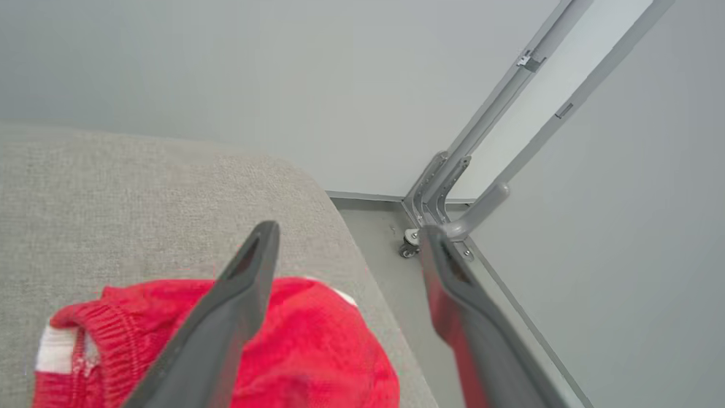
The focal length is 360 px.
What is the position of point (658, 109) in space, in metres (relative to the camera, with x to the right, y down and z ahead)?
(0.527, -0.168, 0.641)

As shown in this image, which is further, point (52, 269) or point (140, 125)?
point (140, 125)

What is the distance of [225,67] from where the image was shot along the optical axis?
51.5 centimetres

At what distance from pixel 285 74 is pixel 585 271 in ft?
2.265

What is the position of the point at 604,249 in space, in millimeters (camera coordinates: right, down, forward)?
(477, 89, 707)

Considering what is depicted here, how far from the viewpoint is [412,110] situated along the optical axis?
716 mm

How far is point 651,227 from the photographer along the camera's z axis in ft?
2.131

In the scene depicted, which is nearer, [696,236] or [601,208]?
[696,236]

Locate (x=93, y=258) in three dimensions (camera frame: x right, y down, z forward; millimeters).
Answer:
(-152, 30, 194)

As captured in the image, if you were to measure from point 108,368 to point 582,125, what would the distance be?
84.7cm

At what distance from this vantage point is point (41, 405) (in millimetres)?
130

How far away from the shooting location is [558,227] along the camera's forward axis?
773mm

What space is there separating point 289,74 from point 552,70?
586 mm

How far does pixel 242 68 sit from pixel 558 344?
2.654 feet

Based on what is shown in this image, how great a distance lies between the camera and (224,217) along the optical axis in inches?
10.28

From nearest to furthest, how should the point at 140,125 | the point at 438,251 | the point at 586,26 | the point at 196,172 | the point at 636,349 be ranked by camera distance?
the point at 438,251, the point at 196,172, the point at 140,125, the point at 636,349, the point at 586,26

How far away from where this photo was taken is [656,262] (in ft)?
2.109

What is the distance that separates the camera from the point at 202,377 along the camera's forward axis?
6.2cm

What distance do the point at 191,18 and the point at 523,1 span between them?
1.845ft

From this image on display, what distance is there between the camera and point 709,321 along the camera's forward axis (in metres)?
0.580

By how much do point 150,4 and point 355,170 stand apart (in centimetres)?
44.9

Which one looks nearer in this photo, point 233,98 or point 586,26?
point 233,98

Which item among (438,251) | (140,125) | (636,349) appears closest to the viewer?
(438,251)
